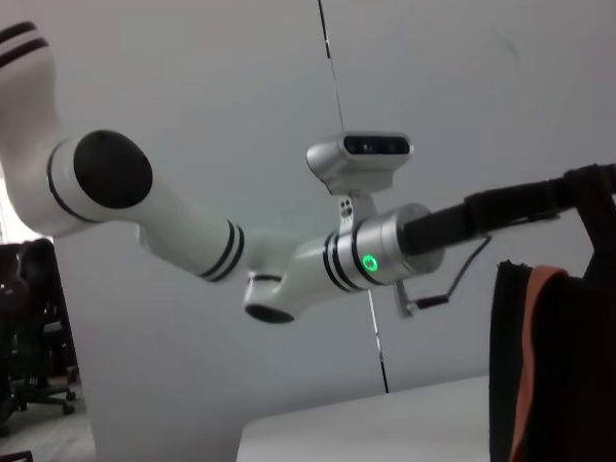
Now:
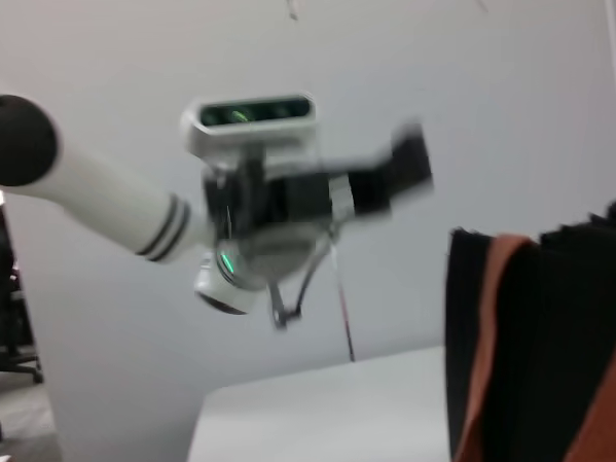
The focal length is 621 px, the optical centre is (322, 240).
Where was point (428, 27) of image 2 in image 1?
[459, 67]
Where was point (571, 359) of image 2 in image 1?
[615, 386]
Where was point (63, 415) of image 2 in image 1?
[106, 443]
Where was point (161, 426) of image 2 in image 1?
[201, 455]
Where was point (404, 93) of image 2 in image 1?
[436, 130]
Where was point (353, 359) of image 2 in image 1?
[388, 391]
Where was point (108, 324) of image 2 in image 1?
[151, 354]
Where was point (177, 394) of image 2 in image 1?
[216, 424]
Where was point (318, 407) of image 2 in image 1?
[356, 438]
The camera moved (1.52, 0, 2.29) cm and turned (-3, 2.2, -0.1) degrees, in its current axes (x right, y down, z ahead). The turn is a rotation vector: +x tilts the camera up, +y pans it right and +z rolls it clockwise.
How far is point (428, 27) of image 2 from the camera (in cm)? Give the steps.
In image 1: (459, 67)
Lens distortion: small
Without the rotation = (459, 67) rotated by (3, -2.2, 0.1) degrees = (437, 33)
Parallax in x = 437 - 428 = 9 px, too small to triangulate
Estimated depth ≈ 78.0 cm
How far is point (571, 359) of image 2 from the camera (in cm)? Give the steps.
In image 1: (615, 386)
Lens distortion: small
Without the rotation = (615, 386) rotated by (3, -2.2, 0.1) degrees = (583, 350)
Parallax in x = 583 - 571 = 12 px
Pixels from centre = 583 - 322 = 261 px
Depth = (focal length × move right - pixels from centre × move ahead) / parallax = (621 × 1.52 - 261 × 2.29) / 12 = (943.92 - 597.69) / 12 = 346.23 / 12 = 28.9 cm
